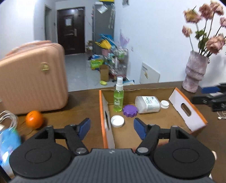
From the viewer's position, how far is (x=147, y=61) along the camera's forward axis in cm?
132.6

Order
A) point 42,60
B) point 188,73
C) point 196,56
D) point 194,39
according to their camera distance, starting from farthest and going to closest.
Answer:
point 194,39 → point 188,73 → point 196,56 → point 42,60

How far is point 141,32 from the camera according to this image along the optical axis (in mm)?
1329

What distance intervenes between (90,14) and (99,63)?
2.61 m

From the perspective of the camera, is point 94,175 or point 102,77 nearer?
point 94,175

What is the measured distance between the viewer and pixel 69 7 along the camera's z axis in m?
2.90

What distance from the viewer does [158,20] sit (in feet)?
3.04

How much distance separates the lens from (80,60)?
131.45 inches

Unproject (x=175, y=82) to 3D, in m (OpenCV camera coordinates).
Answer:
(0.423, -0.075, 0.614)

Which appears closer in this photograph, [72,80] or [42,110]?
[42,110]

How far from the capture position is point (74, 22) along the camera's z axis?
334.5cm

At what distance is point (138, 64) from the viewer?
1.60 metres

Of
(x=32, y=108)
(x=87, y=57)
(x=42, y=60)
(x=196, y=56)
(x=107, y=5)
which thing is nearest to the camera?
(x=42, y=60)

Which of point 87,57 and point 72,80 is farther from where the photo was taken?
point 87,57

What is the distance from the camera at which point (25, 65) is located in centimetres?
22.9

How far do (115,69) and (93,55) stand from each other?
108.4 cm

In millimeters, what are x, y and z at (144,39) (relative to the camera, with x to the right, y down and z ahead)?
(451, -764, 1299)

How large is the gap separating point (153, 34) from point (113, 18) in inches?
70.55

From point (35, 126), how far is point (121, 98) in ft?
1.01

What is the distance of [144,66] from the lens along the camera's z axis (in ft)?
4.57

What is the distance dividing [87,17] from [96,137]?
4.56m

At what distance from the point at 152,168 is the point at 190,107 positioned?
15.00 inches

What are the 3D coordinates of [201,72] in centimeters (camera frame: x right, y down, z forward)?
(48.8, -12.0, 42.1)
